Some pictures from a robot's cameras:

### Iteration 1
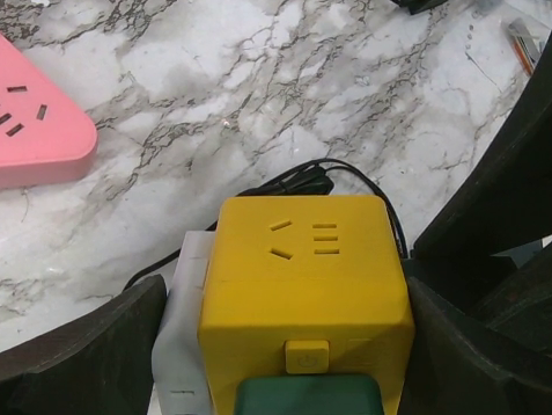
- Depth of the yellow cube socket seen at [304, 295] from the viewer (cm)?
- 12.3 cm.
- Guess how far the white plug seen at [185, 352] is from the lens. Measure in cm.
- 12.7 cm.

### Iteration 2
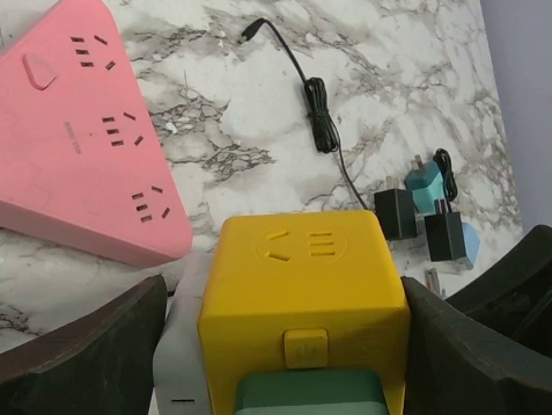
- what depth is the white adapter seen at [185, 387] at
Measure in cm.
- 13.1 cm.
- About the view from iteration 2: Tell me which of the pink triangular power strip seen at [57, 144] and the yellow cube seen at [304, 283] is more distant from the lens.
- The pink triangular power strip.
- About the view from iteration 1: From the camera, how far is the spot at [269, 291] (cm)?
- 12.5 cm.
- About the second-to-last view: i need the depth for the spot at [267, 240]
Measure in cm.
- 14.2 cm.
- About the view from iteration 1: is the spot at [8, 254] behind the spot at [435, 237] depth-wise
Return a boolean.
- True
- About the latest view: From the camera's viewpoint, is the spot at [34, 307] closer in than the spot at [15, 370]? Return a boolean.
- False
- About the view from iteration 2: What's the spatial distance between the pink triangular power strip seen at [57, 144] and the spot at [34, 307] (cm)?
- 8.4 cm.
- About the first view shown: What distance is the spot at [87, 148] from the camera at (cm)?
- 21.7 cm.
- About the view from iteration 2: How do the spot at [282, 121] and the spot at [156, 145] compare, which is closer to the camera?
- The spot at [156, 145].
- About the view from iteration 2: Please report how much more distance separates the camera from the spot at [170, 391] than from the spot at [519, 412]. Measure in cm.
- 7.0 cm.
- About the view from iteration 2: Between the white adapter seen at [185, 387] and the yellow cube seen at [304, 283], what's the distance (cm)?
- 4.7 cm.
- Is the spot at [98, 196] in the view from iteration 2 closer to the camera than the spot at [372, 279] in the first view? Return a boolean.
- False
